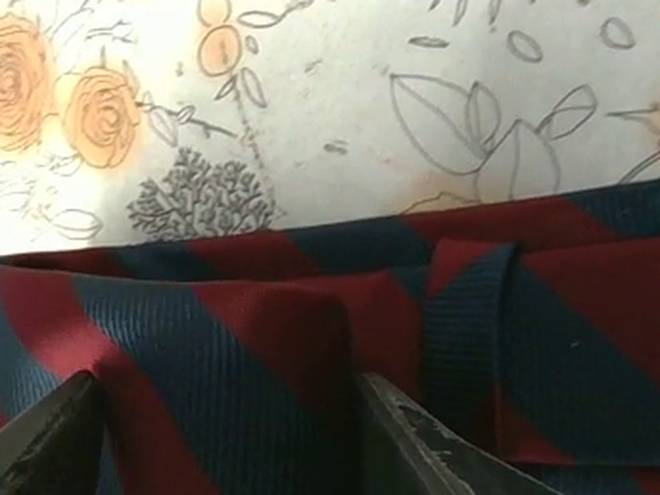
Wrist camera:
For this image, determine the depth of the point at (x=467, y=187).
About 16.1 cm from the camera.
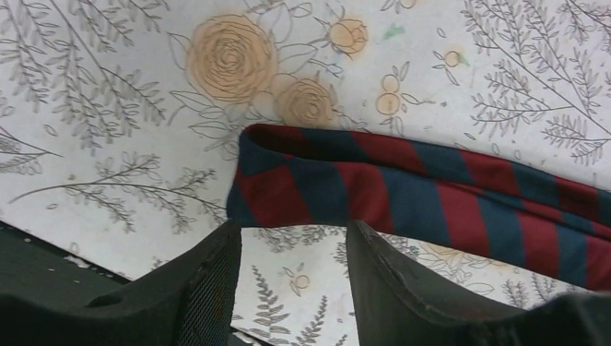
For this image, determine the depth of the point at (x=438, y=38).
About 20.4 cm from the camera.
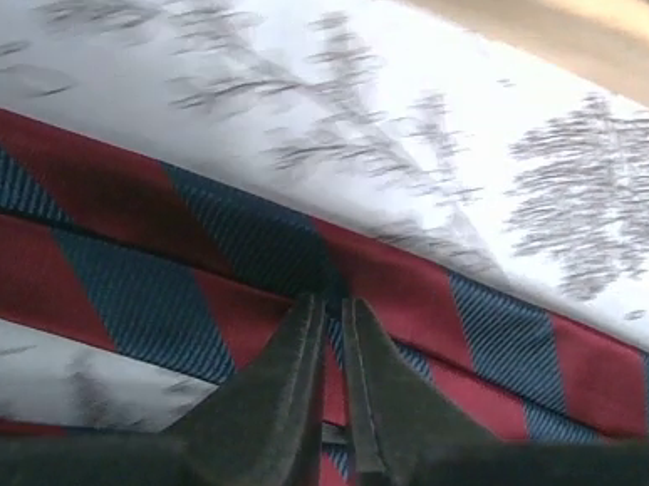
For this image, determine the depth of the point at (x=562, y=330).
About 16.6 cm from the camera.
